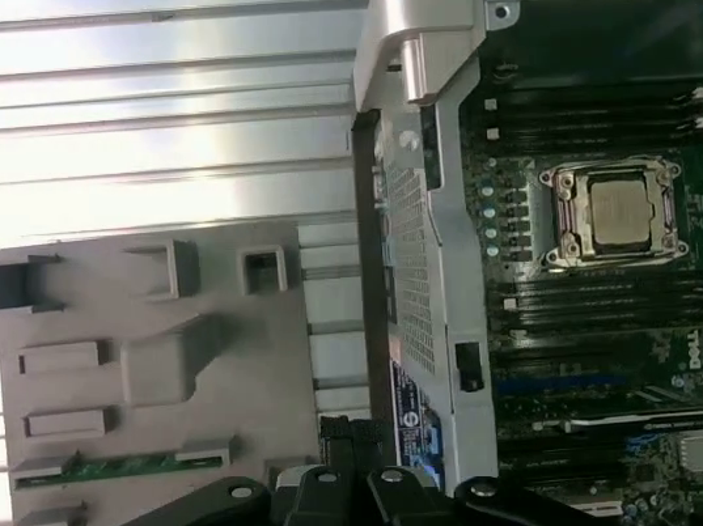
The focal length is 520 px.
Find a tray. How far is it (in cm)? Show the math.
Pixel: (255, 353)
Endpoints: (3, 400), (310, 360)
Span in pixels = √((310 − 3)² + (400 − 360)²) = 310 px
True span ≈ 21.6 cm
Depth = focal length × true span ÷ span in pixels = 520 × 21.6 ÷ 310 = 36.2 cm
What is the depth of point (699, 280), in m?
0.359
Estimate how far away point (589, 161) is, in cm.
36.3
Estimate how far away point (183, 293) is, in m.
0.339
